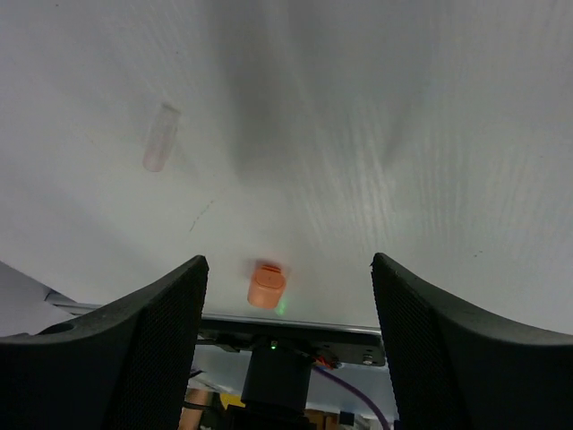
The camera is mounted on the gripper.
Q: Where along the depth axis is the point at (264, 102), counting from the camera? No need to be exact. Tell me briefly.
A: Estimated at 0.13 m.
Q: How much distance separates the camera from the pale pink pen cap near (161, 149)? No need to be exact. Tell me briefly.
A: Looks like 0.16 m.
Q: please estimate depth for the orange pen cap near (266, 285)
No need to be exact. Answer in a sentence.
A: It's 0.23 m away.
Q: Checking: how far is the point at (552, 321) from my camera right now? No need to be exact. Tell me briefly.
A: About 0.23 m.
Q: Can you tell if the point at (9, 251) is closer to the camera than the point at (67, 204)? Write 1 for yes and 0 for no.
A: 0
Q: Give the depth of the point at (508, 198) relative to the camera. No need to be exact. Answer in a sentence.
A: I'd say 0.15 m.
